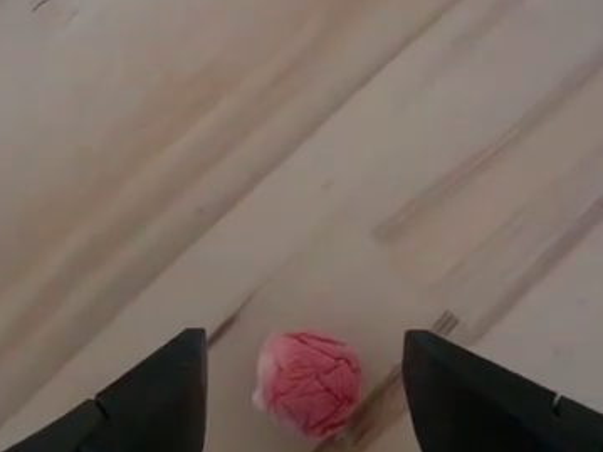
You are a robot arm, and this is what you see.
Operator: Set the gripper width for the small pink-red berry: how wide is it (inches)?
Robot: 1.0 in
